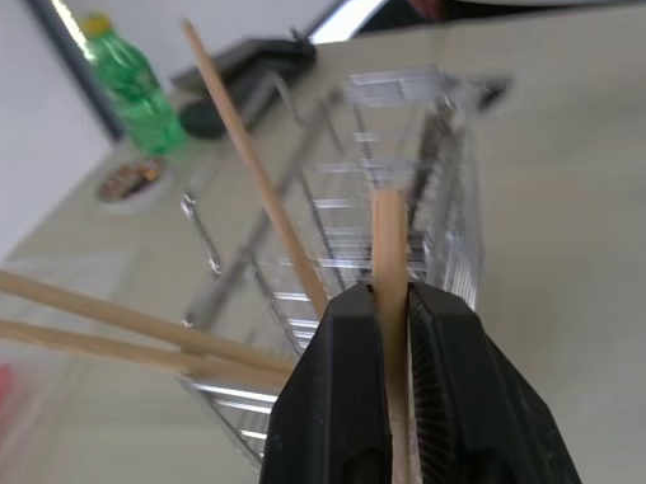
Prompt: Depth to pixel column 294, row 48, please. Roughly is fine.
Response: Roughly 64 centimeters.

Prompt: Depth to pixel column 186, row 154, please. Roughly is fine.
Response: Roughly 56 centimeters.

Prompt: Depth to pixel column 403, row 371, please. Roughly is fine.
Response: Roughly 9 centimeters.

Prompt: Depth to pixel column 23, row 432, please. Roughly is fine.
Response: Roughly 34 centimeters.

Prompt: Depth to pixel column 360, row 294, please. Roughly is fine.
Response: Roughly 9 centimeters.

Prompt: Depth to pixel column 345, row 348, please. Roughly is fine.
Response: Roughly 7 centimeters.

